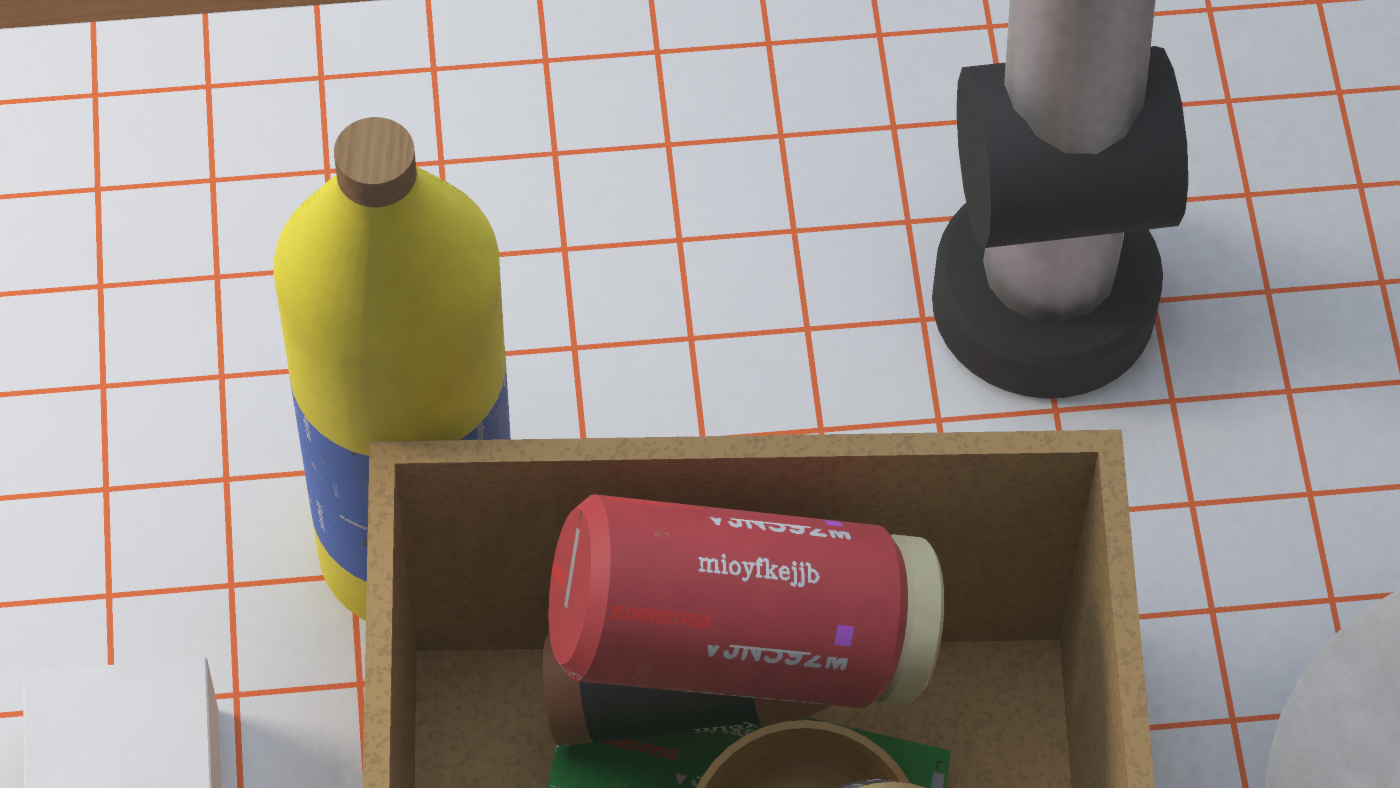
Measured from the camera, the bottle seen at <385, 329> is 1.47 m away.
A straight line from the bottle seen at <385, 329> to the jar seen at <744, 604> would be 0.17 m long.
The jar seen at <744, 604> lies at roughly 1.47 m from the camera.
In camera coordinates, the spot at pixel <533, 369> has a depth of 1.74 m.
The distance from the camera to the spot at pixel <517, 687> is 1.66 m.
Measured from the camera, the spot at pixel <1019, 258> is 1.68 m away.
